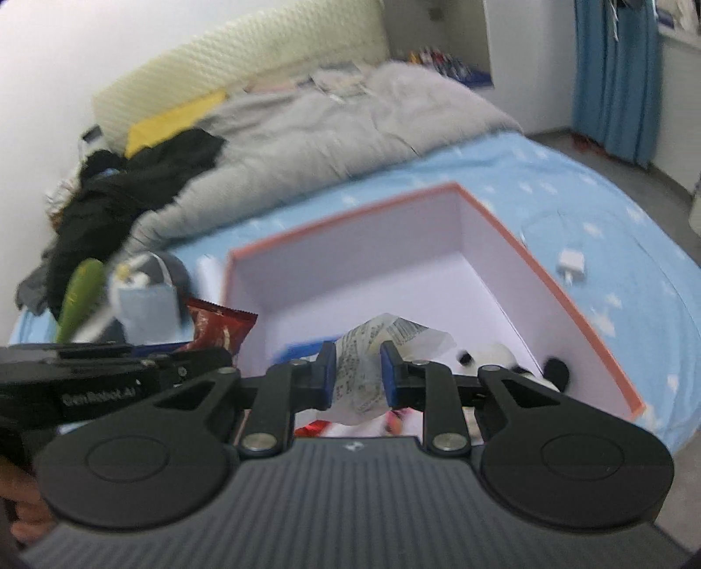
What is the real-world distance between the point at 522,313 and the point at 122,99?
214.1 centimetres

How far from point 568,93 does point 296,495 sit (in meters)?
2.371

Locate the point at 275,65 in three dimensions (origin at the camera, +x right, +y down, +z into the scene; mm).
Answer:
(-445, -1127, 1504)

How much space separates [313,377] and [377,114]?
0.863m

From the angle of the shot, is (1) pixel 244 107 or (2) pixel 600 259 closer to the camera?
(2) pixel 600 259

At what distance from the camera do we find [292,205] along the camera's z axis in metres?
0.646

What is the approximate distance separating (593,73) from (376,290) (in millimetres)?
2115

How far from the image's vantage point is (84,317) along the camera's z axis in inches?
15.21

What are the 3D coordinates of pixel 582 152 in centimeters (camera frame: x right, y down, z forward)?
(145.2, -74.8, 162.3)

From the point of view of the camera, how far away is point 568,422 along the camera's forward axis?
0.054 m

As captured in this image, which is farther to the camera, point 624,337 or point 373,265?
point 373,265

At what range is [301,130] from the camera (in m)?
0.780

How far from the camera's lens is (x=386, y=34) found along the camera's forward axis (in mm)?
1526

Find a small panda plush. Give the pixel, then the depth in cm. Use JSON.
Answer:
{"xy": [509, 358], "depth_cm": 25.6}

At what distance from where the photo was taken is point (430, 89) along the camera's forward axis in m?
0.903

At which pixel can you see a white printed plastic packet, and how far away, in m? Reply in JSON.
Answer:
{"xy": [372, 349], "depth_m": 0.141}

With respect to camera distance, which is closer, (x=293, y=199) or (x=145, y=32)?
(x=293, y=199)

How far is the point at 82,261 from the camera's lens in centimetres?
53.7

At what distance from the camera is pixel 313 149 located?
629 mm
